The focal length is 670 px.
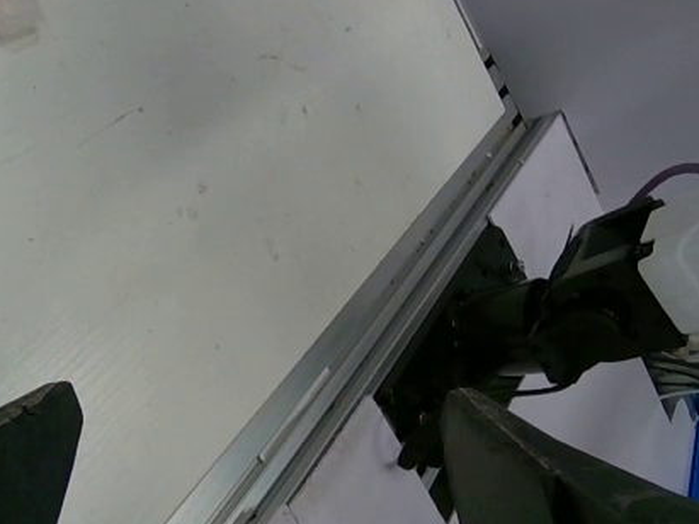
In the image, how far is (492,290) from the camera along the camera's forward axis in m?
0.471

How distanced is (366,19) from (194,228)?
0.226 meters

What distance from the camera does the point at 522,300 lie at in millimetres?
438

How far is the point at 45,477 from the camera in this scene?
12.3 centimetres

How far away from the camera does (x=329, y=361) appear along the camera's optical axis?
15.22 inches

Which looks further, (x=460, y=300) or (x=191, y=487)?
(x=460, y=300)

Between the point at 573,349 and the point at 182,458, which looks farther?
the point at 573,349

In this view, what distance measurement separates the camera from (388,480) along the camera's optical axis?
1.303 feet

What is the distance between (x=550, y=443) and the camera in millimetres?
108

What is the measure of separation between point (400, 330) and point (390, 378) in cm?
3.6

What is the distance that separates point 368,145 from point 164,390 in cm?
22.5

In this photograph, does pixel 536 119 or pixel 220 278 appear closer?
pixel 220 278

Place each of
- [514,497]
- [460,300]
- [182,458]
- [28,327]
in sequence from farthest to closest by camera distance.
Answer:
[460,300] → [182,458] → [28,327] → [514,497]

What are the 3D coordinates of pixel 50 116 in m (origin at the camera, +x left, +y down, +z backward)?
(0.131, -0.064, -0.287)

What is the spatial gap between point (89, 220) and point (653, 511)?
0.264m

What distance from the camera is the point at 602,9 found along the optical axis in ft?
1.976

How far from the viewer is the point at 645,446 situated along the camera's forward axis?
2.275 feet

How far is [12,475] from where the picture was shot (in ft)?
0.355

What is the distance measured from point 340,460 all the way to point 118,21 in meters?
0.256

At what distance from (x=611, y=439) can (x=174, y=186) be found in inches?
19.68

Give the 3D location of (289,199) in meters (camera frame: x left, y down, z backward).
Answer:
(0.035, -0.035, -0.387)

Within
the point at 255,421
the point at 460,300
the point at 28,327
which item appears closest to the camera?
the point at 28,327

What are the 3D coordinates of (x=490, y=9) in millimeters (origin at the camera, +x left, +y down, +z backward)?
(-126, -227, -642)
